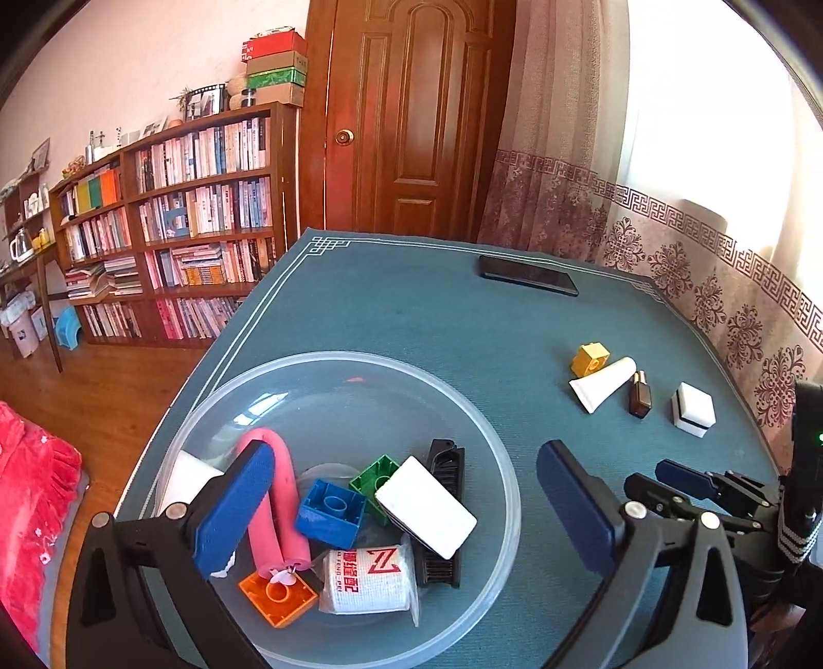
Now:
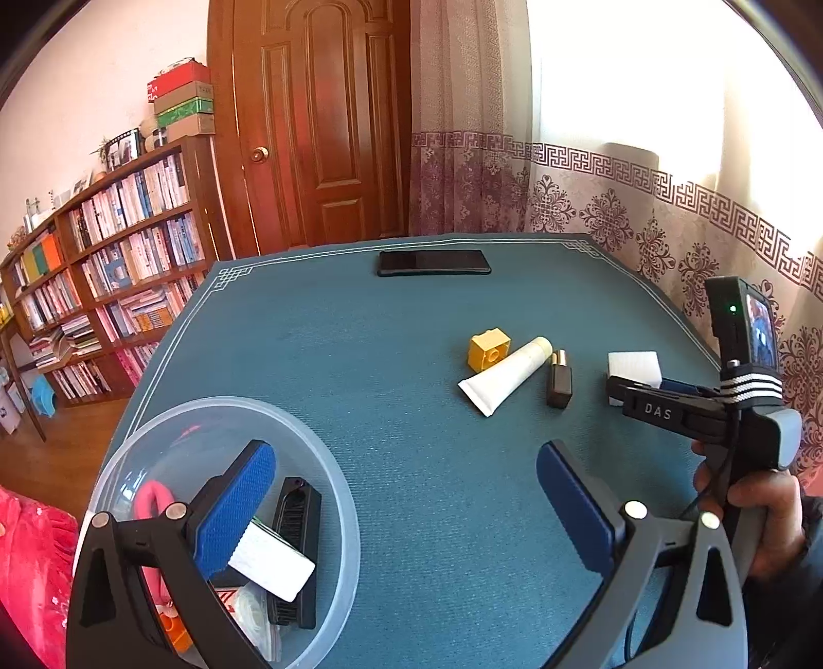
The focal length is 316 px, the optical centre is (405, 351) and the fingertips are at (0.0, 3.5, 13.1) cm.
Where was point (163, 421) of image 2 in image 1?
[282, 367]
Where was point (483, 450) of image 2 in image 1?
[588, 440]
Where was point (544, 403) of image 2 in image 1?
[627, 410]
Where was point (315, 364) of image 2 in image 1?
[437, 343]
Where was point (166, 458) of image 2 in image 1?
[277, 406]
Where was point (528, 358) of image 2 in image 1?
[619, 373]
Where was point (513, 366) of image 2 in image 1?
[608, 376]
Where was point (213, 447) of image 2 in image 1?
[337, 403]
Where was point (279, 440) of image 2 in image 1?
[429, 403]
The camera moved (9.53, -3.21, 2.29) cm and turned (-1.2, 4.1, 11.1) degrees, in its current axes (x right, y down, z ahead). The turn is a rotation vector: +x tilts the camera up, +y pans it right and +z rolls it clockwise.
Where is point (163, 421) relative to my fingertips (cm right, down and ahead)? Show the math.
In image 1: (282, 367)
Lens distortion: too large to triangulate
Depth by eye ≈ 20.1 cm
Right of the camera ≈ -20.2 cm
Down from the camera ≈ 5.8 cm
From the fingertips = (right, down, depth) - fingertips = (-20.2, 5.8, 20.1) - (0.0, 3.5, 13.1) = (-20.2, 2.3, 7.0) cm
Between the fingers? no
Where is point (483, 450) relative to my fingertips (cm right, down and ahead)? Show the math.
In image 1: (588, 440)
Lens distortion: too large to triangulate
Depth by eye ≈ 22.4 cm
Right of the camera ≈ 5.8 cm
Down from the camera ≈ 7.4 cm
From the fingertips = (right, down, depth) - fingertips = (5.8, 7.4, 22.4) - (0.0, 3.5, 13.1) = (5.8, 3.9, 9.3) cm
Between the fingers? no
